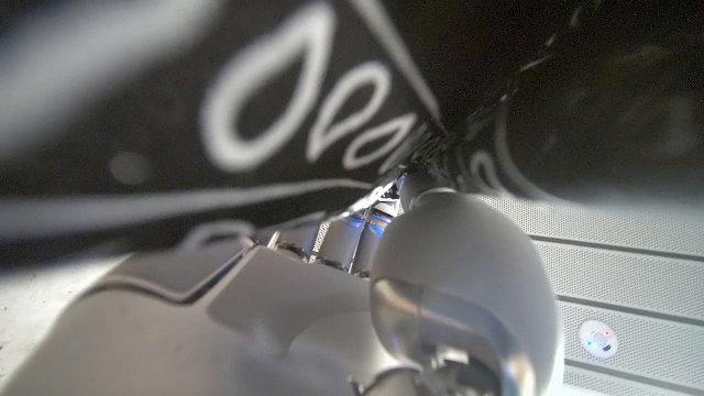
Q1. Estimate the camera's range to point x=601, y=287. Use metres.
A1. 0.897 metres.

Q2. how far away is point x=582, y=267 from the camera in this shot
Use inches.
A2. 35.9 inches.

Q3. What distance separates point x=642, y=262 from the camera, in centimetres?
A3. 89.8 centimetres.

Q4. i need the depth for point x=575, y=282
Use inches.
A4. 35.7 inches.

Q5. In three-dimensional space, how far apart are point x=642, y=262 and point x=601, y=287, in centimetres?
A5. 17.7 centimetres.

